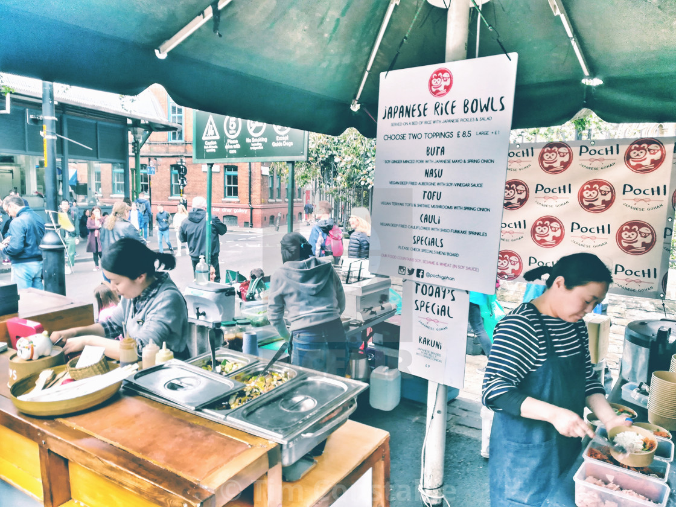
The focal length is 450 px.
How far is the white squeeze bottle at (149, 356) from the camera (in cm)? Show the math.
Opposite edges: (151, 339), (143, 369)
Physical size ≈ 17.1 cm
Size in pixels = sqrt((151 - 143)^2 + (369 - 339)^2) = 31 px
Depth = focal length * physical size / size in pixels = 450 * 17.1 / 31 = 248.2 cm
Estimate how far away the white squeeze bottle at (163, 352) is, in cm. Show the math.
Opposite edges: (163, 341), (163, 363)
Physical size ≈ 11.4 cm
Size in pixels = 363 - 341 = 22 px
Depth = focal length * physical size / size in pixels = 450 * 11.4 / 22 = 233.2 cm
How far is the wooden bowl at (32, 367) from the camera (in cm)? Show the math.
Opposite edges: (8, 371), (62, 349)
Physical size ≈ 29.2 cm
Size in pixels = sqrt((62 - 8)^2 + (371 - 349)^2) = 58 px
Depth = focal length * physical size / size in pixels = 450 * 29.2 / 58 = 226.6 cm
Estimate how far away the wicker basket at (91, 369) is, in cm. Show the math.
Opposite edges: (67, 370), (107, 360)
Physical size ≈ 19.7 cm
Size in pixels = sqrt((107 - 67)^2 + (370 - 360)^2) = 41 px
Depth = focal length * physical size / size in pixels = 450 * 19.7 / 41 = 216.2 cm
